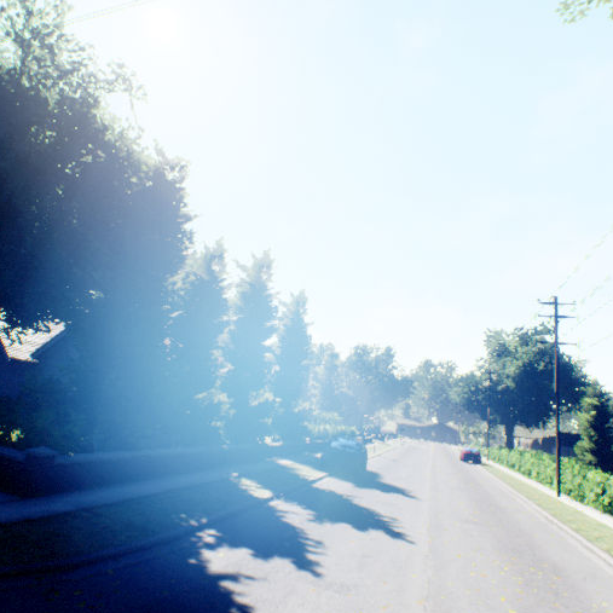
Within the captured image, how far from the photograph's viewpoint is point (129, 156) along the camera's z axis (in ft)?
51.2

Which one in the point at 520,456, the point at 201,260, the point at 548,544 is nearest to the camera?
the point at 548,544

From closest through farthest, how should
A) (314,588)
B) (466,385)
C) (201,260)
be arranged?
(314,588) < (201,260) < (466,385)

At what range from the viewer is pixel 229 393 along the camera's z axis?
1931cm

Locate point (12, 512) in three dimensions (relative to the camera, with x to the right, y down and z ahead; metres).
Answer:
(-5.31, 3.72, 6.71)

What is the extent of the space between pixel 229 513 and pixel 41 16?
582 inches

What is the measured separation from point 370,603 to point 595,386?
195ft

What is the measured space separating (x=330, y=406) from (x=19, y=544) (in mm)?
64049

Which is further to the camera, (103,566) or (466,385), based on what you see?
(466,385)

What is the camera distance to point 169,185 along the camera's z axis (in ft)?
43.6

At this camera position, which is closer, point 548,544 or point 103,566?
point 103,566

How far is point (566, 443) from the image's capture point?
5966cm

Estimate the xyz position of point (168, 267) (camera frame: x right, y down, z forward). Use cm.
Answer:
(-463, -127, 1283)

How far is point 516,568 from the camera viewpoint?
326 inches

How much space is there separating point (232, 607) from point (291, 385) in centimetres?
2062

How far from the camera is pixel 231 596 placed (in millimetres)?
5146

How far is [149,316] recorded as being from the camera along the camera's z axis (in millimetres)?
11767

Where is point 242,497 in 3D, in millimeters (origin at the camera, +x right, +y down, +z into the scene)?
(-1782, 5267, 10425)

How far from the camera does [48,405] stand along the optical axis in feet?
31.9

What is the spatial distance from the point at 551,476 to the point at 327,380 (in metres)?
47.8

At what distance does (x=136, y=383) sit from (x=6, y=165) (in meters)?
6.96

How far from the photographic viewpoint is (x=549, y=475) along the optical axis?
27.4 m

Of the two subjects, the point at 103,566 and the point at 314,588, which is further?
the point at 314,588
